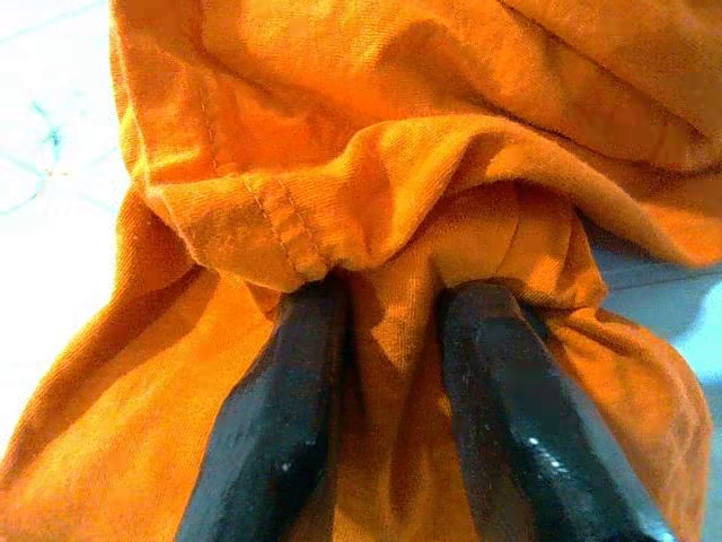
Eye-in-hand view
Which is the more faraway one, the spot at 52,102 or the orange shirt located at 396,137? spot at 52,102
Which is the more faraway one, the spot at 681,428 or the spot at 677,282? spot at 677,282
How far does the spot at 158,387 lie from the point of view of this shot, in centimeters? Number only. 9.9
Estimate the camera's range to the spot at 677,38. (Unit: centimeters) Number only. 8.0
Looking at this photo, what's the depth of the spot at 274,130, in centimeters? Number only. 9.2
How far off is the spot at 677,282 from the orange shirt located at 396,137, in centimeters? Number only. 7.6
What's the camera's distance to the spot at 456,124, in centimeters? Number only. 8.0
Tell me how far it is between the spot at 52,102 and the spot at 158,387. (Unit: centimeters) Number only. 14.2
